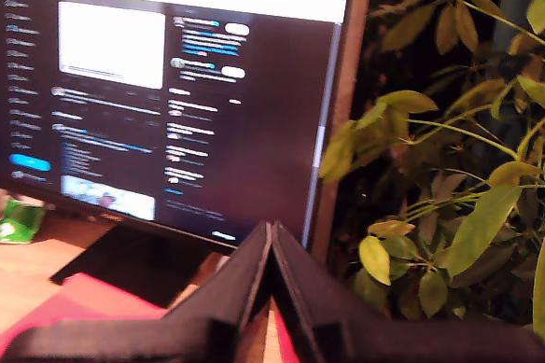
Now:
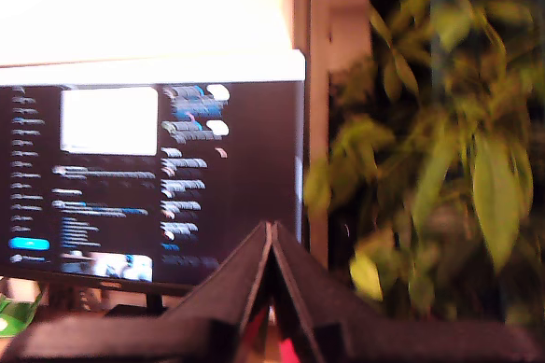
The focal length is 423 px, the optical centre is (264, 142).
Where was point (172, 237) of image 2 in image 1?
[176, 181]
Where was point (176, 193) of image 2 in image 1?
[183, 136]
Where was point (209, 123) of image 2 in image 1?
[224, 68]
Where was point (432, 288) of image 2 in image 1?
[446, 287]
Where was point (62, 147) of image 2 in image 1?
[61, 68]
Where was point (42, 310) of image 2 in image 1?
[49, 216]
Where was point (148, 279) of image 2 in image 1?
[151, 219]
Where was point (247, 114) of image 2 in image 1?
[269, 61]
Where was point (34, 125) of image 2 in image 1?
[30, 36]
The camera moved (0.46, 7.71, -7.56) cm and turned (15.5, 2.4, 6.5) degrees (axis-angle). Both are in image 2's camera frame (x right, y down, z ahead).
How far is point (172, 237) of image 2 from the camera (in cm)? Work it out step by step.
Same point in image 1: (176, 181)
Lens distortion: small
Without the rotation = (176, 181) rotated by (-15.5, -2.4, -6.5) degrees = (163, 315)
Disparity in y = 315 - 237 = 78 px
Pixels from centre = 315 - 142 = 173 px
Depth = (focal length * move down - pixels from centre * move ahead) / disparity = (423 * 7.71 - 173 * (-7.56)) / 78 = (3261.33 - (-1307.88)) / 78 = 4569.21 / 78 = 58.6 cm
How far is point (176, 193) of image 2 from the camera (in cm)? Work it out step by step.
Same point in image 1: (183, 136)
Lens distortion: small
Without the rotation = (183, 136) rotated by (-15.5, -2.4, -6.5) degrees = (168, 264)
Disparity in y = 264 - 193 = 71 px
Pixels from centre = 264 - 142 = 122 px
Depth = (focal length * move down - pixels from centre * move ahead) / disparity = (423 * 7.71 - 122 * (-7.56)) / 71 = (3261.33 - (-922.32)) / 71 = 4183.65 / 71 = 58.9 cm
